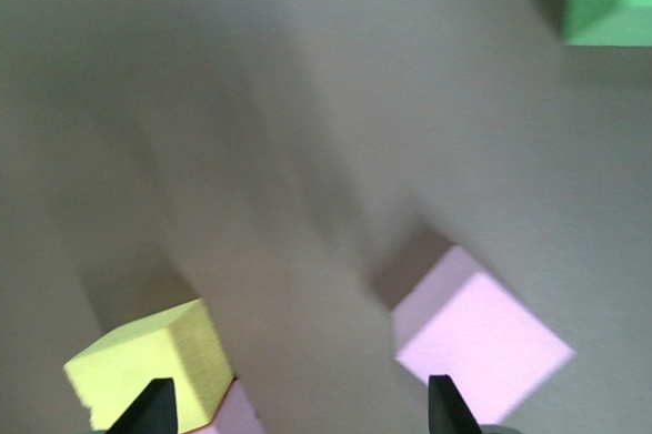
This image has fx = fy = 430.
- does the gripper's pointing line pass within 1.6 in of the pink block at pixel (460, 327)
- no
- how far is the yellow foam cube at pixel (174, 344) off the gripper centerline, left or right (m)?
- 0.072 m to the left.
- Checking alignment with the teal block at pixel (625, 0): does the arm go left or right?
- Pretty sure it's right.
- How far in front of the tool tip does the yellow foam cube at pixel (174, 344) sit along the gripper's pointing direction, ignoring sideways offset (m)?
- 0.063 m.
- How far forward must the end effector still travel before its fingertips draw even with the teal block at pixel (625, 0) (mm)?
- The teal block at pixel (625, 0) is 42 mm ahead.
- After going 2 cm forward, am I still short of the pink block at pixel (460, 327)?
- yes
